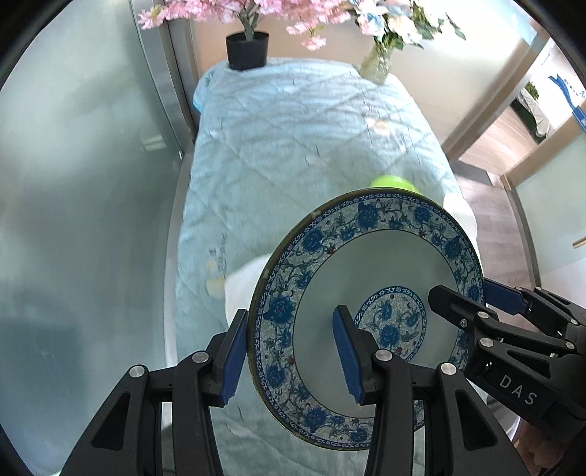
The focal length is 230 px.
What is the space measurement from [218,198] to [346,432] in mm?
346

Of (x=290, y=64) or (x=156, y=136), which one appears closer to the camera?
(x=290, y=64)

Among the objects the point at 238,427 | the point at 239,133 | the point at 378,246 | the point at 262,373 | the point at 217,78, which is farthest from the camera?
the point at 217,78

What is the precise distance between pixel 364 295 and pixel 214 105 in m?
0.503

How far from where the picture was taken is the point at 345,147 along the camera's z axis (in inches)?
15.60

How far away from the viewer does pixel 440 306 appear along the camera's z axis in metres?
0.123

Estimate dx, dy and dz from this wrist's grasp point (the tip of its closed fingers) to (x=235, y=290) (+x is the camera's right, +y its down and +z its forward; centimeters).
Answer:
(-8.0, 1.6, 17.6)

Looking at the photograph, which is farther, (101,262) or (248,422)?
(101,262)

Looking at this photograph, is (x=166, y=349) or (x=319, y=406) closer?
(x=319, y=406)

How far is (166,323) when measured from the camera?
69.2 centimetres

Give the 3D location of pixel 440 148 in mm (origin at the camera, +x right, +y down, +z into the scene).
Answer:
(377, -269, 439)

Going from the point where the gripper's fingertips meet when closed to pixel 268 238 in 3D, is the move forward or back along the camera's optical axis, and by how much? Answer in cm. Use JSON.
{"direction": "forward", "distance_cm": 20.2}

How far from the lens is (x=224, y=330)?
293mm

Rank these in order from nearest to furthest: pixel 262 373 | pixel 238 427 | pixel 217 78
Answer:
pixel 262 373, pixel 238 427, pixel 217 78

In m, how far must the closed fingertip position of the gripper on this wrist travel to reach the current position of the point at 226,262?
0.211

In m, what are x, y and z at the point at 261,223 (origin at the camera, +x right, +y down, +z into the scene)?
(-0.047, -0.046, 0.338)

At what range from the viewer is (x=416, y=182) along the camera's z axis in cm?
39.2

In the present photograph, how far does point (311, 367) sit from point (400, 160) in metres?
0.442

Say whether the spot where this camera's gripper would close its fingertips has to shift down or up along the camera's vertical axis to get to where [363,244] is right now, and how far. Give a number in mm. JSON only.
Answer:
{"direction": "up", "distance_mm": 40}

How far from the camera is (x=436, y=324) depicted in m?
0.130

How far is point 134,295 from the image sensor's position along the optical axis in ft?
2.187

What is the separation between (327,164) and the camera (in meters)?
0.379

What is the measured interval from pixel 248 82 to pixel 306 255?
0.543m

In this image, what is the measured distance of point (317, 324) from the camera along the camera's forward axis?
0.383 ft

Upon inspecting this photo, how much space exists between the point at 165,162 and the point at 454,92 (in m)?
1.277

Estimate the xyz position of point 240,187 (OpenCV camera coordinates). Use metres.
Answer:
(-0.084, -0.108, 0.351)

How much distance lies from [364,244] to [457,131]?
1249 mm
